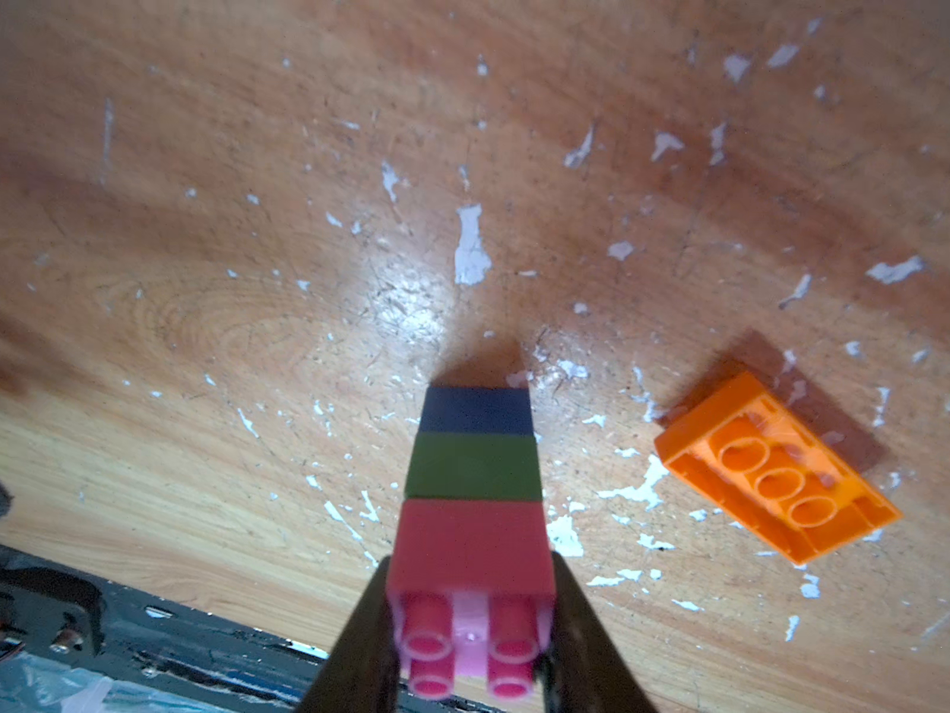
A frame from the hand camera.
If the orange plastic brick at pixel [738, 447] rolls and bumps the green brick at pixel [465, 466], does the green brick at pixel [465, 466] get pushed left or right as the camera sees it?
Left
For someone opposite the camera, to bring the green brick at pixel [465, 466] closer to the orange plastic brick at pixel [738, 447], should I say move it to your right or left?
Left
